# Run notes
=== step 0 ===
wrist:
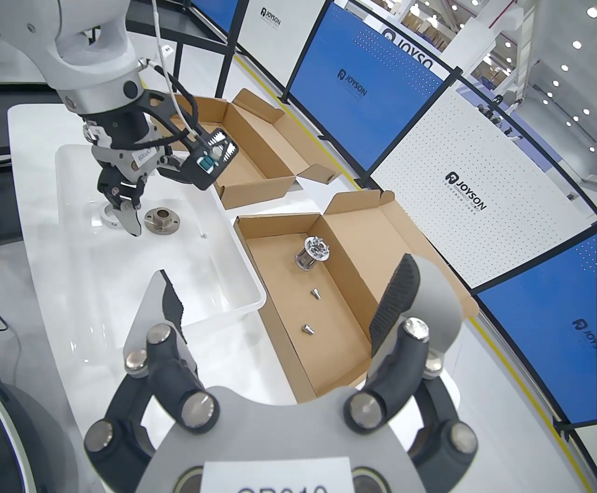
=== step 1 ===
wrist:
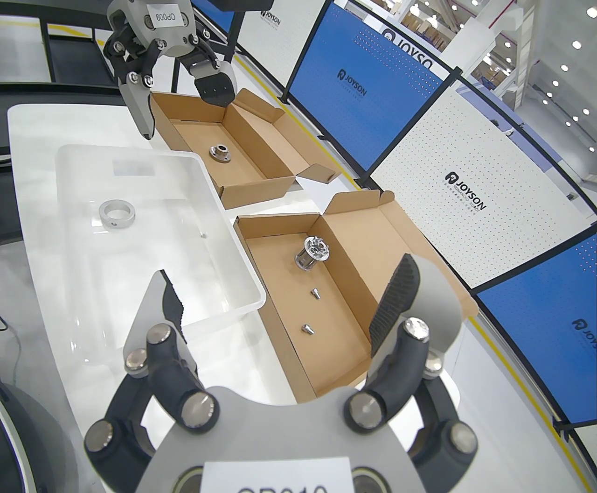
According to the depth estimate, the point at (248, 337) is 339 millimetres from the camera.
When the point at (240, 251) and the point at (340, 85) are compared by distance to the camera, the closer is the point at (240, 251).
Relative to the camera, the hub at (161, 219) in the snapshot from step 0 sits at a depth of 367 millimetres.
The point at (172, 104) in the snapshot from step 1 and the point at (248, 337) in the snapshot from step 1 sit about 588 millimetres from each other.
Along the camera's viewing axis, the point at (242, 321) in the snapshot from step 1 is 348 millimetres out.
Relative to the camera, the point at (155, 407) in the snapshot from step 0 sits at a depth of 246 millimetres.
